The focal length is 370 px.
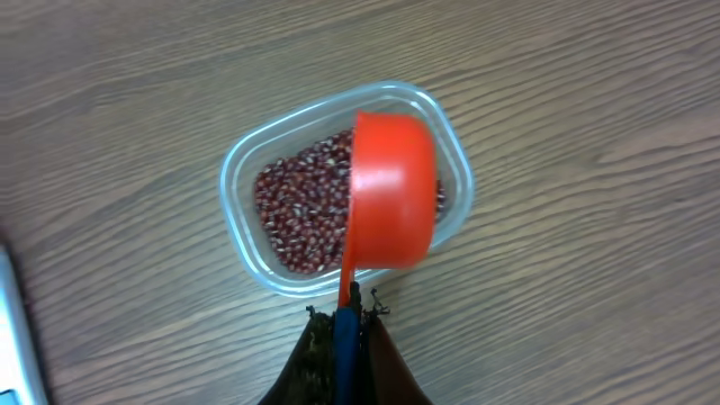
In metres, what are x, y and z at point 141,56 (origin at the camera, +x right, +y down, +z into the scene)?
(-0.196, -0.131, 0.329)

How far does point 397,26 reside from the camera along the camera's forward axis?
13.42 inches

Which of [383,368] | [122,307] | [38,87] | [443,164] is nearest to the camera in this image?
[383,368]

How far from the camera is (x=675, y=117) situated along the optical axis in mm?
330

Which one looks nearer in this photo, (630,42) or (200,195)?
(200,195)

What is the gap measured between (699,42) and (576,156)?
0.175m

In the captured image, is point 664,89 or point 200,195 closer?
point 200,195

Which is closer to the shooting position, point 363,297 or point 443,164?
point 443,164

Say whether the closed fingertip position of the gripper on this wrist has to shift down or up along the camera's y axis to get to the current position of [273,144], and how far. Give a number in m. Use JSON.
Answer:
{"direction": "up", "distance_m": 0.073}

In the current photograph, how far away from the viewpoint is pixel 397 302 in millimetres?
291

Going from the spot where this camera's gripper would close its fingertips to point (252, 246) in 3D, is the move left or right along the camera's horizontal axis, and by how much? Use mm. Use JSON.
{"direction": "left", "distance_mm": 65}

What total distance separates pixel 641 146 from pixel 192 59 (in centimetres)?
41.1

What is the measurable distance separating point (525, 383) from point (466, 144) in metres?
0.198

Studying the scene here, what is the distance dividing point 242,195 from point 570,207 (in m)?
0.268

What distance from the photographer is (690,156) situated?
32.3 centimetres

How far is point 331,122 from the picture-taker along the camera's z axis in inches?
10.18

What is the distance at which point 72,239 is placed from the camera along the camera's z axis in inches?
11.59

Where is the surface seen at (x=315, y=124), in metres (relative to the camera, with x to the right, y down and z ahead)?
(-0.029, -0.053, 0.254)

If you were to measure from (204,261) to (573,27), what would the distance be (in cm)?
39.7

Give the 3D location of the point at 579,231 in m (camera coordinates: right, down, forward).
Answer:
(0.188, 0.026, 0.307)

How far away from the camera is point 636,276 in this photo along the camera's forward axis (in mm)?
301

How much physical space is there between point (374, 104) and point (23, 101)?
0.311m

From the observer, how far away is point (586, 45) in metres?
0.342

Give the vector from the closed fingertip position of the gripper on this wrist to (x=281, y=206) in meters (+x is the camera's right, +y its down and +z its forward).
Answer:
(-0.054, -0.031, 0.170)

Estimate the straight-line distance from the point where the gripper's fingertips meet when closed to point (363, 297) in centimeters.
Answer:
20.1

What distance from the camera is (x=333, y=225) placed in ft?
0.837

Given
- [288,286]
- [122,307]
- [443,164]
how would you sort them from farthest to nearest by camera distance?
[122,307] > [443,164] > [288,286]
